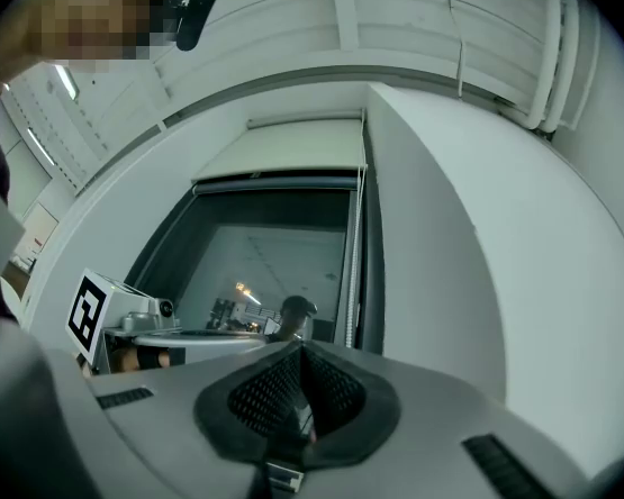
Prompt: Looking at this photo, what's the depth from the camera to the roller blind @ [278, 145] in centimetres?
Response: Somewhere near 67.4 centimeters.

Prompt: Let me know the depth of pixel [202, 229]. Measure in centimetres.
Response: The depth is 52.9 centimeters.

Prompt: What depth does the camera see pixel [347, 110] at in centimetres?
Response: 80.3 centimeters or so.

